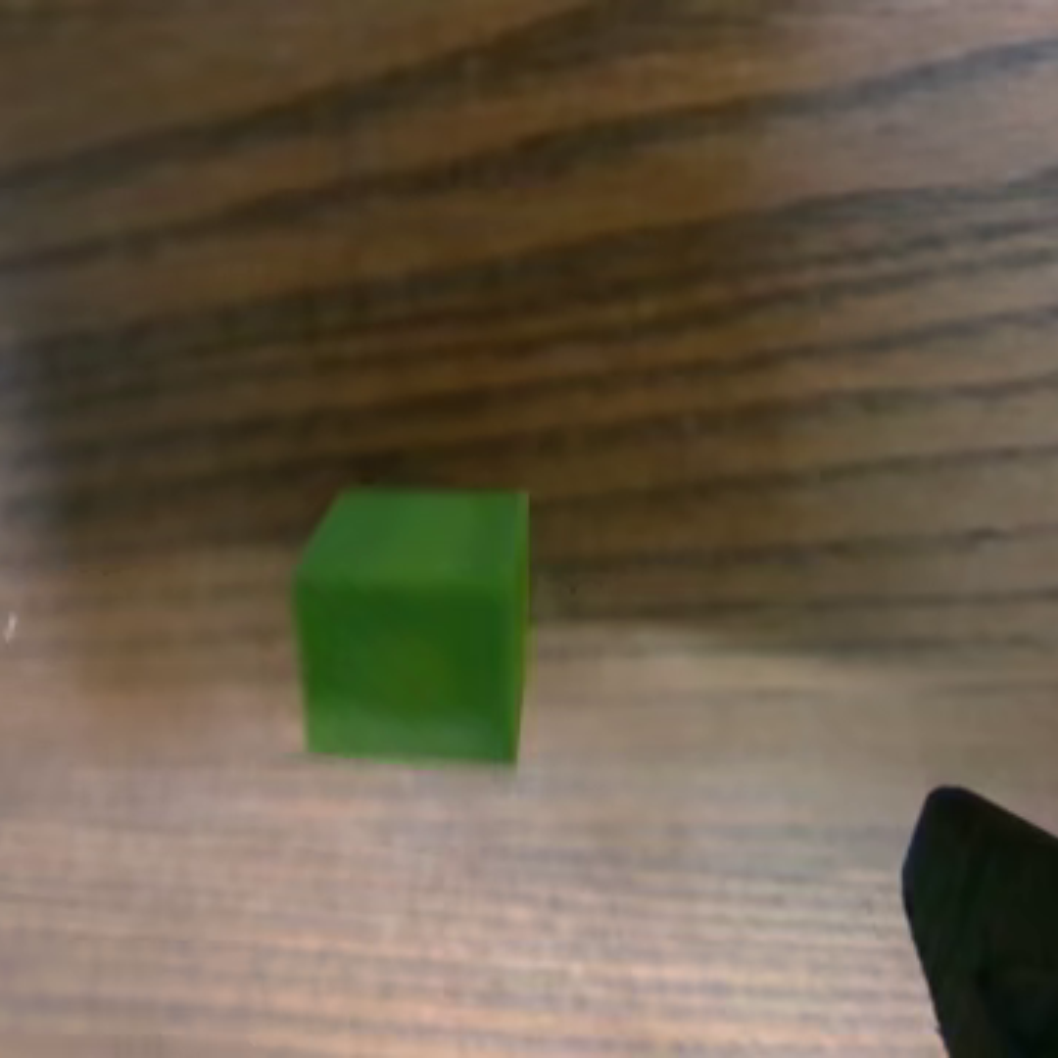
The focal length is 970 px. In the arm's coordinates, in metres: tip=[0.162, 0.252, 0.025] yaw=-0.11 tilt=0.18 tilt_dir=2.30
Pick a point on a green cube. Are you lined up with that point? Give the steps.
Green cube: pixel (415, 562)
Going straight down, the gripper lands at: (461, 750)
Error right in the image ≈ -0.007 m
Error up in the image ≈ 0.021 m
Image right, in the arm's axes = (cos(yaw), sin(yaw)) = (cos(-0.11), sin(-0.11)) = (0.994, -0.110)
Image up, in the arm's axes = (-sin(yaw), cos(yaw)) = (0.110, 0.994)
Move = error right × image right + error up × image up = -0.007 × (0.994, -0.110) + 0.021 × (0.110, 0.994) = (-0.005, 0.022) m
Goal = tip + move = (0.162, 0.252) + (-0.005, 0.022) = (0.157, 0.274) m
Length of the move = √((-0.005)² + 0.022²) = 0.023 m
Lined up (within 0.02 m)? 0.023 ≥ 0.02, so no
